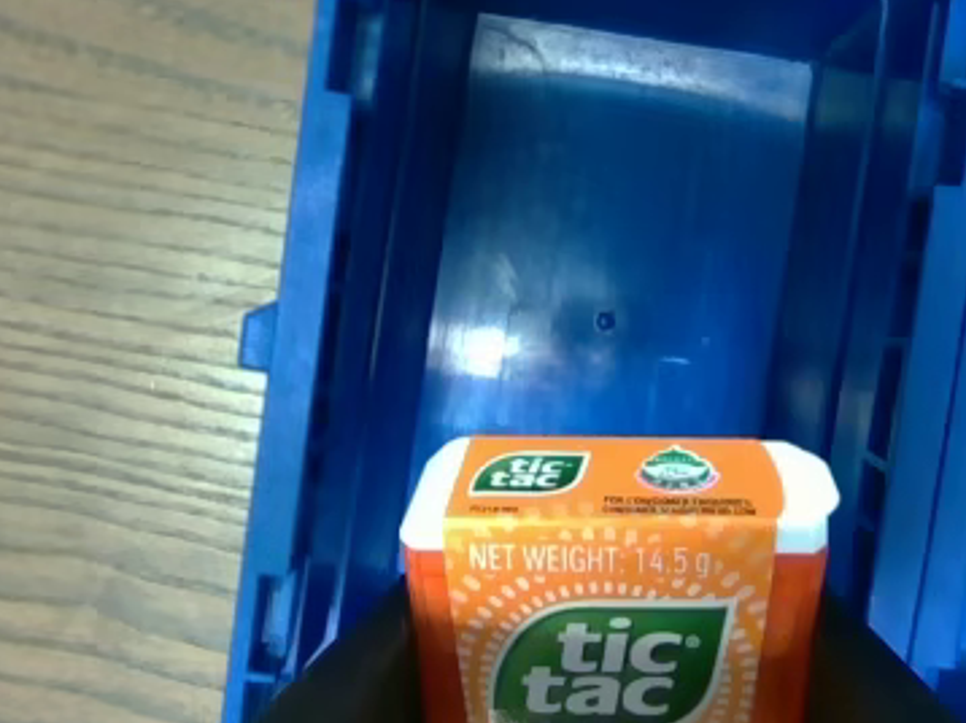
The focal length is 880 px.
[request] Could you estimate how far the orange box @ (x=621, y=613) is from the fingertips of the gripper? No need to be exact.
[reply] about 3cm
